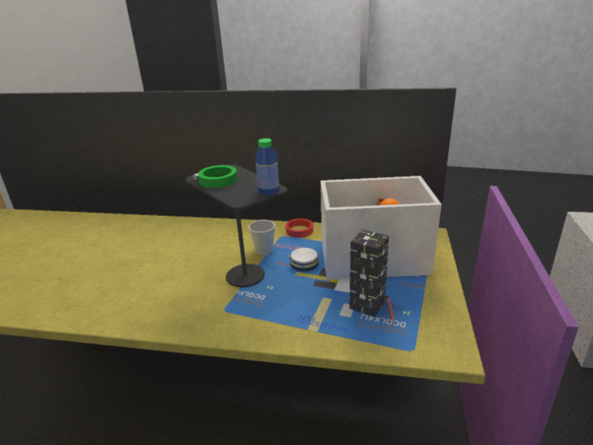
The z-distance from the camera to the can at <303, 259> is 1.25 m.
Of the bottle at <267, 168> and the point at <57, 270>, the more remote from the camera is the point at <57, 270>.
Seen from the camera, the point at <293, 197> lies at a depth of 1.73 m.
The point at <369, 166> and the point at <30, 277> differ in depth, and the closer of them is the point at <30, 277>.
Of the two, the point at <209, 206> and the point at <315, 266>, the farther is the point at <209, 206>.
The 3D distance between the can at <303, 259> and the point at <30, 277> comes to 0.83 m.
